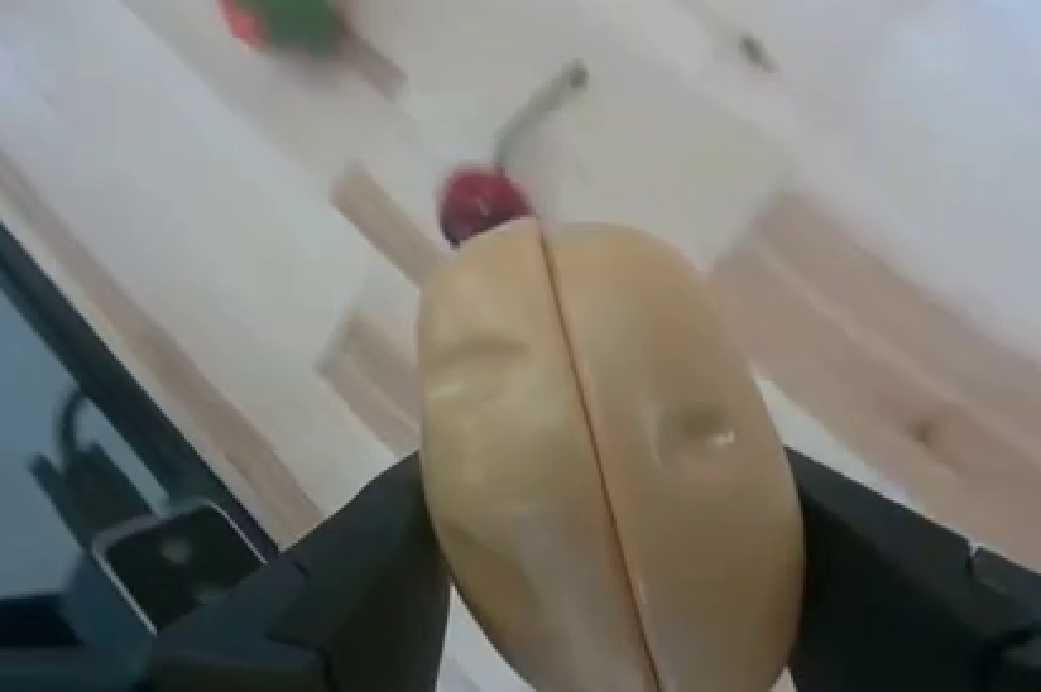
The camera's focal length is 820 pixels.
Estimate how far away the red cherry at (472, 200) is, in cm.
20.2
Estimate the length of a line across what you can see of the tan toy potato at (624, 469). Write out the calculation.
Actual span: about 3.5 cm
Endpoints: (439, 541), (767, 415)
Span in pixels = sqrt((767 - 439)^2 + (541 - 415)^2) = 351 px
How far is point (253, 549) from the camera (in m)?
0.253
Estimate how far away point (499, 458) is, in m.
0.076
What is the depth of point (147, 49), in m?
0.270
